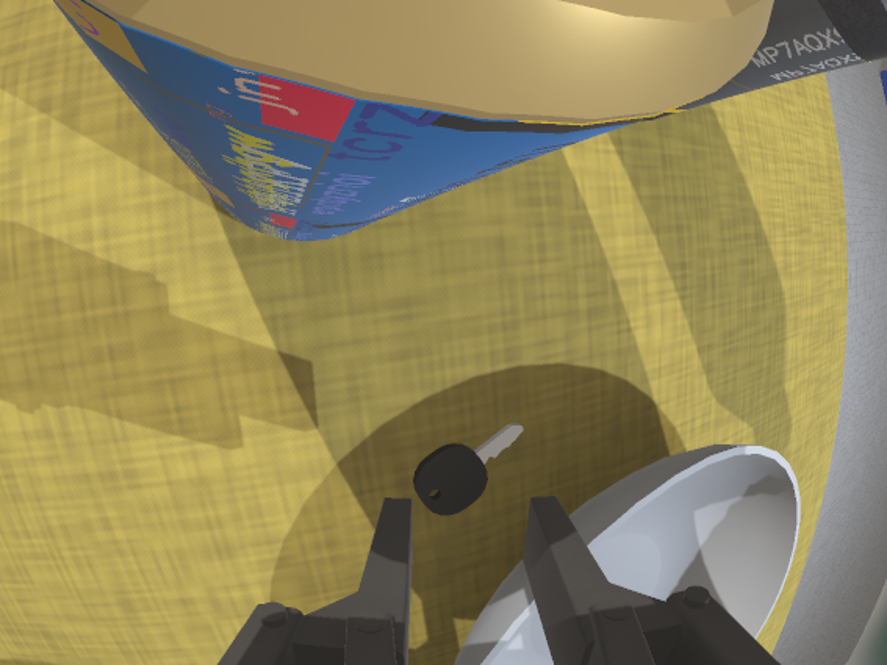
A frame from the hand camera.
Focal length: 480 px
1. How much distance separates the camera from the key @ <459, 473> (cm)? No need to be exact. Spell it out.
fifteen centimetres
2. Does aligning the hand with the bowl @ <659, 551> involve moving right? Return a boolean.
true
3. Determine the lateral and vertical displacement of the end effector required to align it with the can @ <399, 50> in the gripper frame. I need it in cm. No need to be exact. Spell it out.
one centimetre to the left / seven centimetres up
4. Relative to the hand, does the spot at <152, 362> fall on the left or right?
left
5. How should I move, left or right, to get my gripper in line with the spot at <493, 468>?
right
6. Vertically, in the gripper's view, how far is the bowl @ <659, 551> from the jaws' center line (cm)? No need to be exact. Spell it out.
seven centimetres down
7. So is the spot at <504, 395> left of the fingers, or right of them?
right
